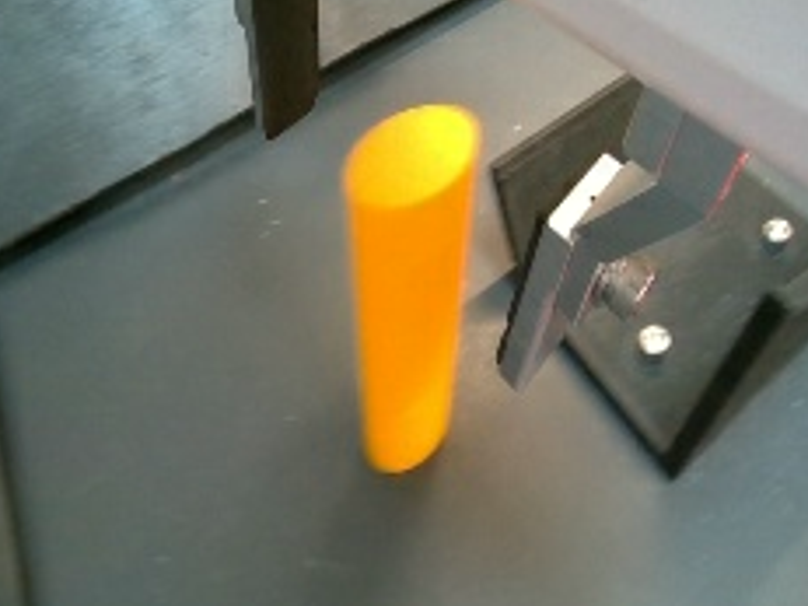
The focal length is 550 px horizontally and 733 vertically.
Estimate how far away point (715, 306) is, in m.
0.22
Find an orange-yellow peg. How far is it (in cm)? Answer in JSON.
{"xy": [410, 180], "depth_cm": 12.6}
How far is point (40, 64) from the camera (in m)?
0.26
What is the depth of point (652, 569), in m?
0.18
